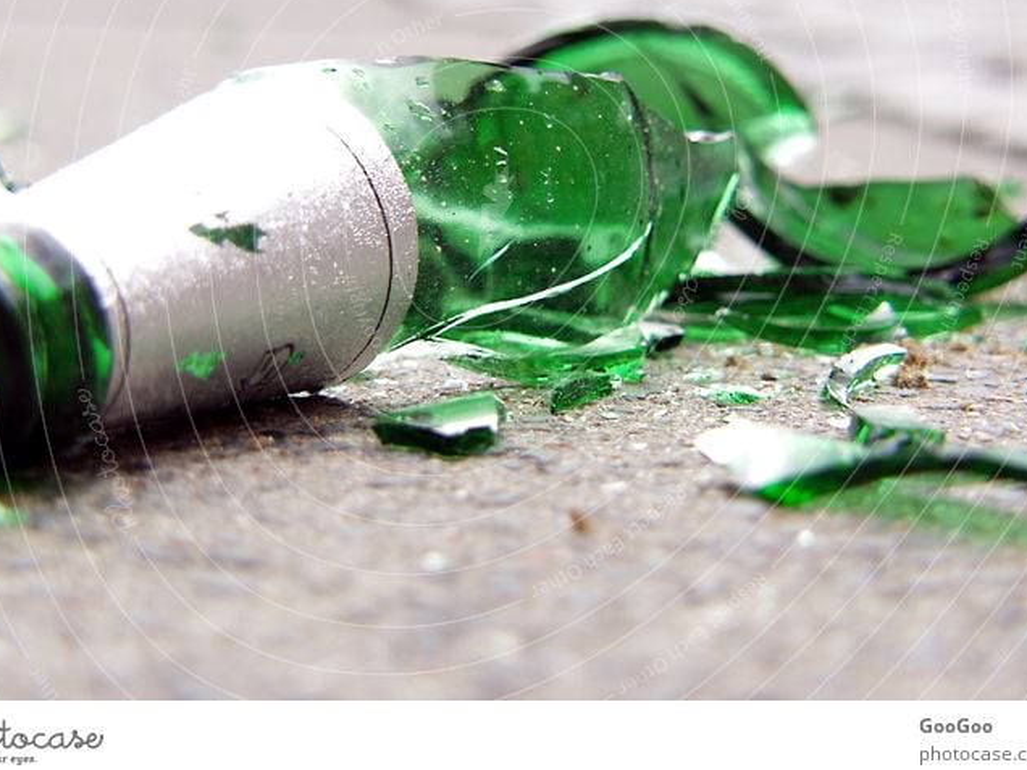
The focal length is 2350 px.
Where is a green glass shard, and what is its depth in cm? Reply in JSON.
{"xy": [832, 210], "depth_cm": 39.1}
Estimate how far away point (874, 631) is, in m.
0.271
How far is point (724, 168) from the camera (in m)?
0.364
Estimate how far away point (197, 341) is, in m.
0.299
